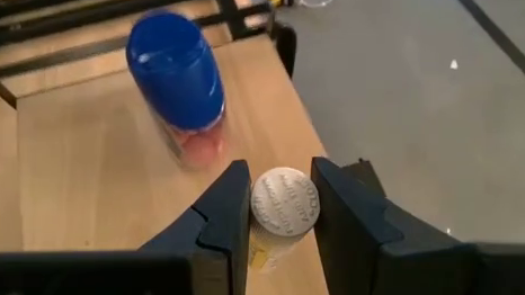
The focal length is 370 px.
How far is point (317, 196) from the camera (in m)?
0.089
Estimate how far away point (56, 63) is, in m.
0.269
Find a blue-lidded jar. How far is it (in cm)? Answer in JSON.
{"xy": [170, 60], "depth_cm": 16.9}
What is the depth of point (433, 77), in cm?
149.6
